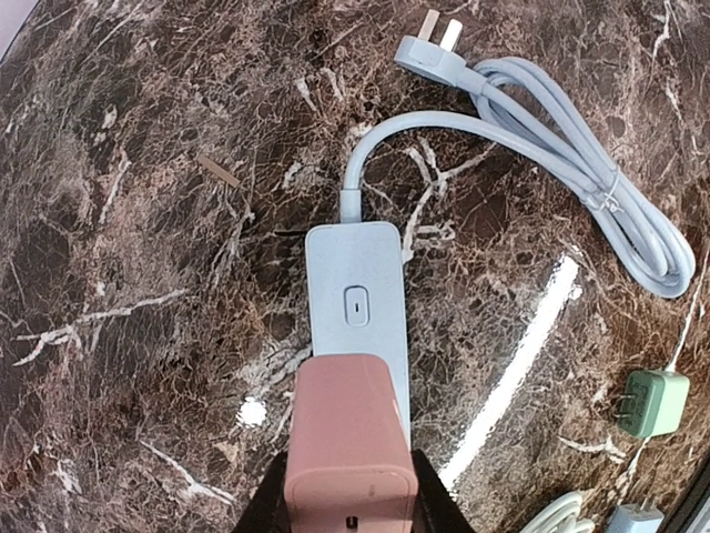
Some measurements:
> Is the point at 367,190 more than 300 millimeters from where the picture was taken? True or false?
False.
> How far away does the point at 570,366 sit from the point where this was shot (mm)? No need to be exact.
Estimated at 199 millimeters.
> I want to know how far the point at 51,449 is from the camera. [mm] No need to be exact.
Around 204 millimeters.
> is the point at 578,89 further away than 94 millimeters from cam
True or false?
True.
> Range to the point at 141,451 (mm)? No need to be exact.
It's roughly 203 millimeters from the lens.
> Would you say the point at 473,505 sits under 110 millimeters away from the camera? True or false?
False.
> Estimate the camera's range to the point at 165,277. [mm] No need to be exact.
I'd say 201 millimeters.
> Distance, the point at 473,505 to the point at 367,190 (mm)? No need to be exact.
I get 204 millimeters.
